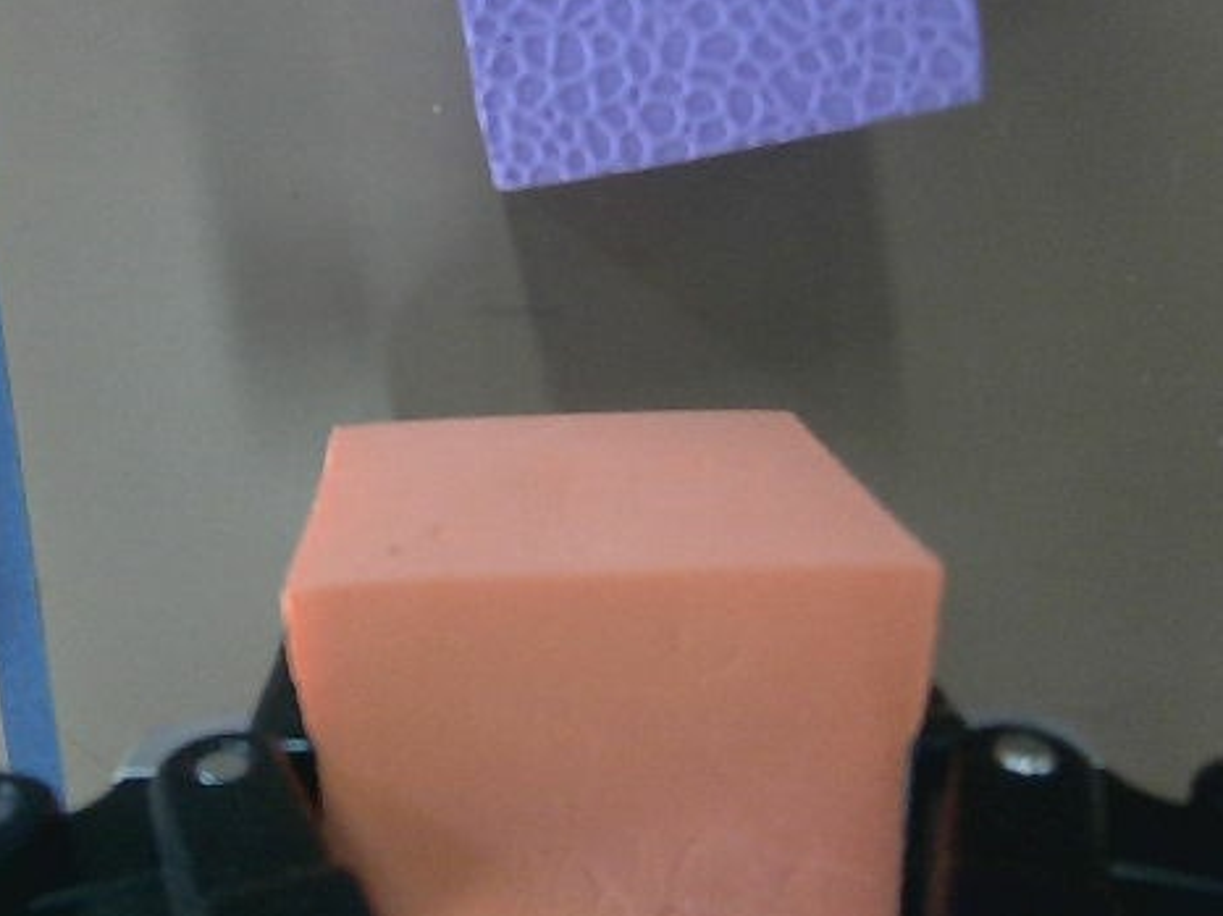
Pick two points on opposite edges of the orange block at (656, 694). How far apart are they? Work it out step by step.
True size: about 5.9 cm
Edge pixels: (300, 694), (925, 694)
Apparent size = 925 - 300 = 625 px
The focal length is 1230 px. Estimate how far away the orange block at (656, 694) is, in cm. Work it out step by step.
Depth = focal length * true size / apparent size = 1230 * 5.9 / 625 = 11.6 cm
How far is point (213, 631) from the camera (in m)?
0.23
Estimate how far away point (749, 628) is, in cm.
11.5
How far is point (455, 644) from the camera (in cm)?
11.5
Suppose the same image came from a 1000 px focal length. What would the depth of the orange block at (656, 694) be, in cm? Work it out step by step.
Depth = focal length * true size / apparent size = 1000 * 5.9 / 625 = 9.4 cm
